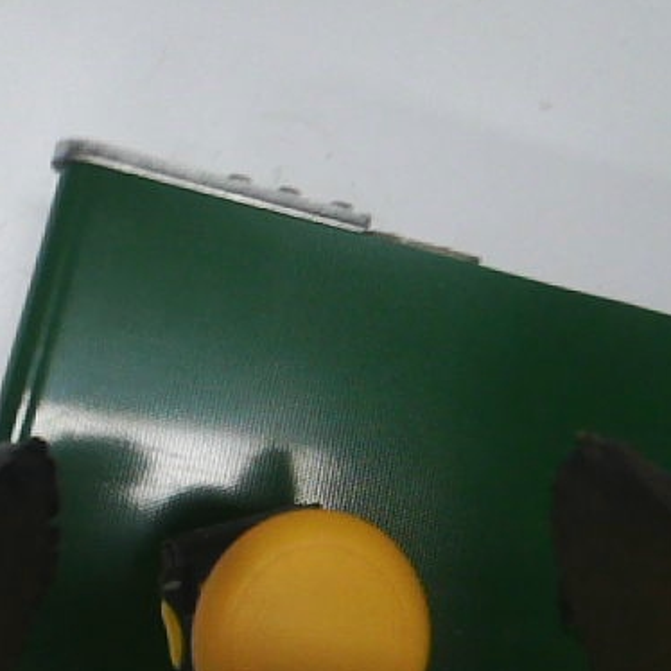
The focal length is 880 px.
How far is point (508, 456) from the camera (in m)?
0.227
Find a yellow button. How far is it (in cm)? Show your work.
Location: (311, 625)
Opposite edges: (192, 637), (429, 637)
Span in pixels = 429 - 192 = 237 px
Actual span ≈ 3.6 cm
Depth = focal length * actual span / span in pixels = 880 * 3.6 / 237 = 13.4 cm
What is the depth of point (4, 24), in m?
0.284
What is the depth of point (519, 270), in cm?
31.2
